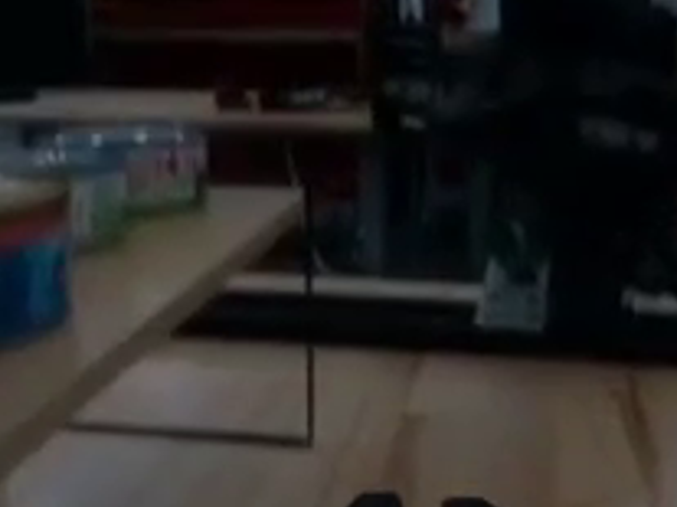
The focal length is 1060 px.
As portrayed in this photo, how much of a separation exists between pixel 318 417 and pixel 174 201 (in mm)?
201

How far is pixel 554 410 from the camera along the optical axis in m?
0.668

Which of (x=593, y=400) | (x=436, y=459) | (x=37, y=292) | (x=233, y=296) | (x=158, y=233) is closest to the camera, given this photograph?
(x=37, y=292)

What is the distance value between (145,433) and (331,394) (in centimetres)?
13.0

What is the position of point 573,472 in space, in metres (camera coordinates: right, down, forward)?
(0.130, 0.121, 0.575)

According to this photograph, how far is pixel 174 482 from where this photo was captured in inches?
22.30

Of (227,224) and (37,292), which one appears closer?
(37,292)

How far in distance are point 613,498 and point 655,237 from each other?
0.801 ft

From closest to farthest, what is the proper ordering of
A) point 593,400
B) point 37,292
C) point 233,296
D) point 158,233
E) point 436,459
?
point 37,292
point 158,233
point 436,459
point 593,400
point 233,296

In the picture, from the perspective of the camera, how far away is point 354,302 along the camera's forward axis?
33.34 inches

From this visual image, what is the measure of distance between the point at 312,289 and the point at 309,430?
272 millimetres

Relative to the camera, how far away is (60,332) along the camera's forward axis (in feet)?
1.128

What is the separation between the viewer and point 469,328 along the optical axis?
0.778 metres

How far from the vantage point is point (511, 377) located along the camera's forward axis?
724 mm

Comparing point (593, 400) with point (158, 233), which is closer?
point (158, 233)

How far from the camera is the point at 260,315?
81.1 centimetres

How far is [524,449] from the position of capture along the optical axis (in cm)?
60.5

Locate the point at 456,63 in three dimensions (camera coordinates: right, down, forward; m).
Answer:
(0.066, -0.105, 0.612)

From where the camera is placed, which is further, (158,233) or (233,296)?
(233,296)

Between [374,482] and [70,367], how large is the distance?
28.5 centimetres

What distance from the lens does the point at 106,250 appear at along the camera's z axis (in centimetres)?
45.1

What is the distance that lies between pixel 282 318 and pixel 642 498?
0.339m

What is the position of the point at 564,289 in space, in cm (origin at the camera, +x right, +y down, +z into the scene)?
(16.2, 2.7, 76.5)
